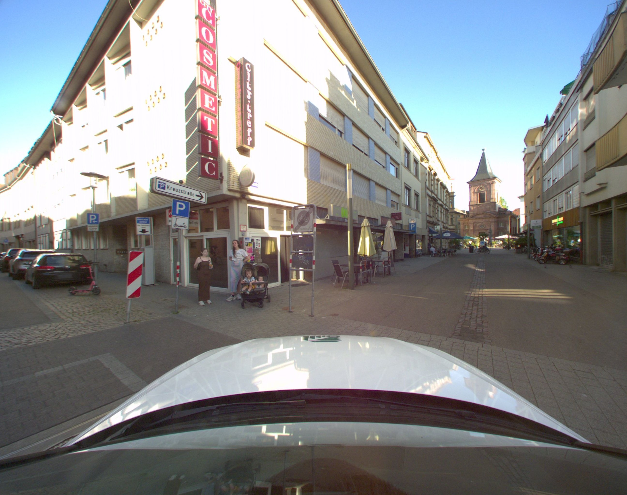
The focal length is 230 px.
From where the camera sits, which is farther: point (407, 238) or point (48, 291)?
point (407, 238)

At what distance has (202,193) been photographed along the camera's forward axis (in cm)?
652

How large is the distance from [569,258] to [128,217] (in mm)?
26825

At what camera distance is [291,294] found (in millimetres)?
7463

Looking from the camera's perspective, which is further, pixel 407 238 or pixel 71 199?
pixel 407 238

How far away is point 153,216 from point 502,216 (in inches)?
3543

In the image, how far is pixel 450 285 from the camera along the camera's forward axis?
29.0 ft

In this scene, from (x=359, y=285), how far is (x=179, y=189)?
6657 mm

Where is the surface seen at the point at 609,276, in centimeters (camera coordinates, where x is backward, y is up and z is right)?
(-1036, -132, 1290)

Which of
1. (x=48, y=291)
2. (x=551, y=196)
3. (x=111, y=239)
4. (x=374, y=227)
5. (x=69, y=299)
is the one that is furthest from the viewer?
(x=551, y=196)

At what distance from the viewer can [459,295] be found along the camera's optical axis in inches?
281

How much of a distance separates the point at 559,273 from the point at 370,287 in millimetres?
10496

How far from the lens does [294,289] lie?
8.26m

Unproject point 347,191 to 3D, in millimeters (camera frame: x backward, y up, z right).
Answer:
(-8380, 1943, 1075)

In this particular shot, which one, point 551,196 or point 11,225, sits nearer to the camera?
point 551,196

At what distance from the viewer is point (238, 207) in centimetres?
752

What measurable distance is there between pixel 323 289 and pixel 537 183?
113 ft

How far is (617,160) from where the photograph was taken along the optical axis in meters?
8.41

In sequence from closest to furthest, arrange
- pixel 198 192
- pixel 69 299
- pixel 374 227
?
pixel 198 192 → pixel 69 299 → pixel 374 227

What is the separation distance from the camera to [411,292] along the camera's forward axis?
7.69 m

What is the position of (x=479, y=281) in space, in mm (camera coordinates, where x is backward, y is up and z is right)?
(-10086, -1486, 6959)

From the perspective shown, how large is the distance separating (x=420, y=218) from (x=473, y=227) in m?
63.1

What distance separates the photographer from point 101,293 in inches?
340
